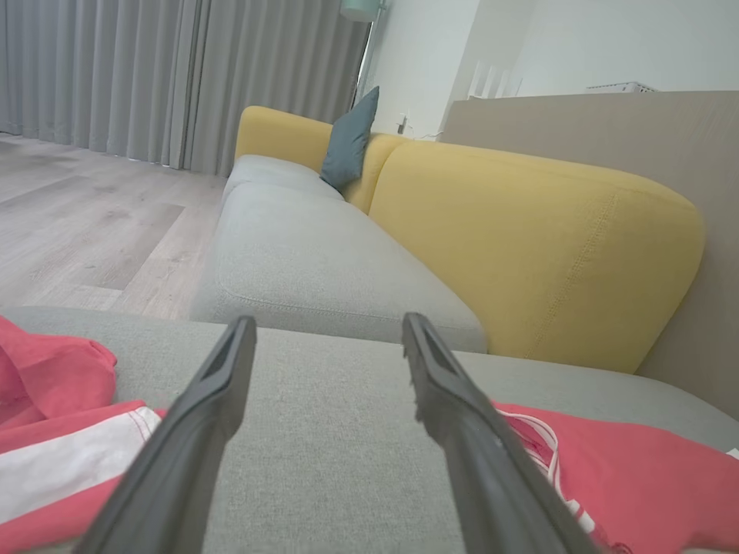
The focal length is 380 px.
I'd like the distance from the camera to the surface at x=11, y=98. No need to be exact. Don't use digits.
Two hundred seventy-four centimetres
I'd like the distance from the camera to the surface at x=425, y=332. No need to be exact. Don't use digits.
Nine centimetres
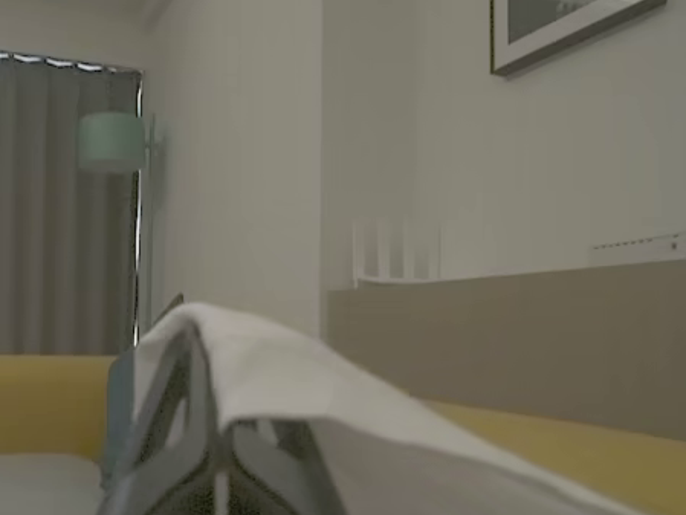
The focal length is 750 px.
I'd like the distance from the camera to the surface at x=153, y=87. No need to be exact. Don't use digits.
Three hundred forty-seven centimetres
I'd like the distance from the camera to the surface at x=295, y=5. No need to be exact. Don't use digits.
Two hundred five centimetres
